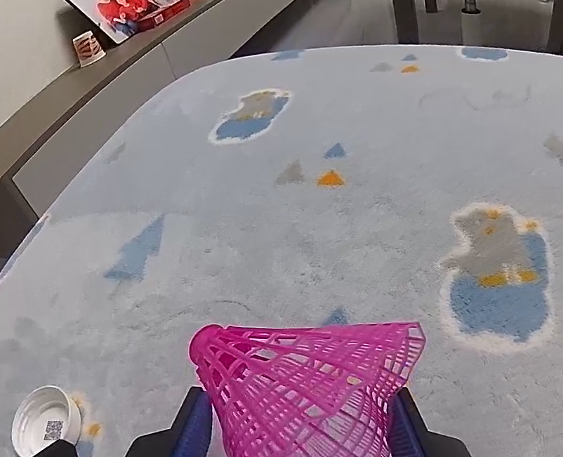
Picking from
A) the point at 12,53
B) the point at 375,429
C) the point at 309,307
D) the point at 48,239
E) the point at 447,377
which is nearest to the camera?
the point at 375,429

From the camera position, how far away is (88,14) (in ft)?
3.266

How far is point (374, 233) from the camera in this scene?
218 mm

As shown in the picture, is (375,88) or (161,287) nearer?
(161,287)

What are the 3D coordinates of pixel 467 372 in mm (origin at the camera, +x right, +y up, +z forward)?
(73, -54, 151)

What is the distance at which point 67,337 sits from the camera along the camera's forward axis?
22.0cm

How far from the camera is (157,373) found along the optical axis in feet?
0.615

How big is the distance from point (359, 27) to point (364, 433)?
2129mm

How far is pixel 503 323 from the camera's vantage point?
0.162m

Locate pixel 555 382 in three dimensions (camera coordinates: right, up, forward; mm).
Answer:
(108, -56, 136)

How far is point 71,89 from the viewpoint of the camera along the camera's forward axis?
2.779 feet

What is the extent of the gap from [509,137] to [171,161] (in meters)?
0.246

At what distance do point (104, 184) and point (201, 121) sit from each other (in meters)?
0.098

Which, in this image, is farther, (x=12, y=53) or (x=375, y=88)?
(x=12, y=53)

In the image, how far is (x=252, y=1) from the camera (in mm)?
1406

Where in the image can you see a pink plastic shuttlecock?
(303, 420)

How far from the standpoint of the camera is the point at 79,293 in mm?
243

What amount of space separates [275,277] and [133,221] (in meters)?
0.124
